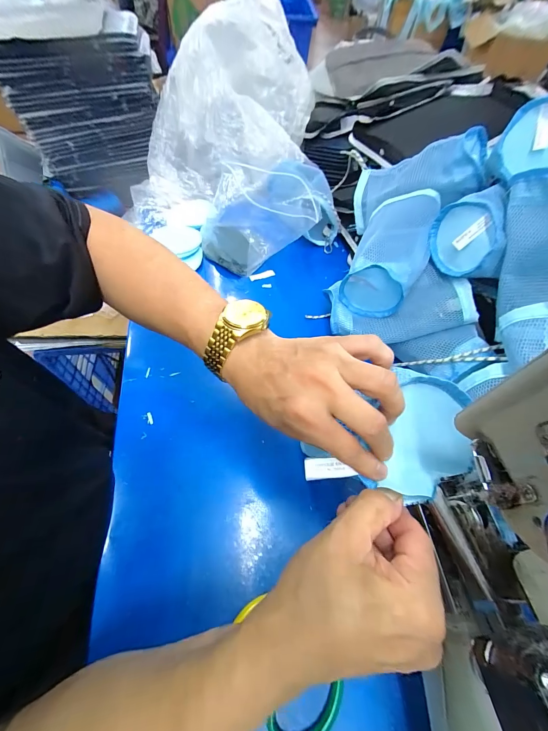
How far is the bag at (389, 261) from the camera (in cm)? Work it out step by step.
Edges: (423, 189), (364, 317)
Real size ≈ 22.3 cm
Size in pixels = √((423 − 364)² + (317 − 189)²) = 141 px
Focal length ≈ 290 px
Distance = focal length × real size ÷ size in pixels = 290 × 22.3 ÷ 141 = 45.9 cm
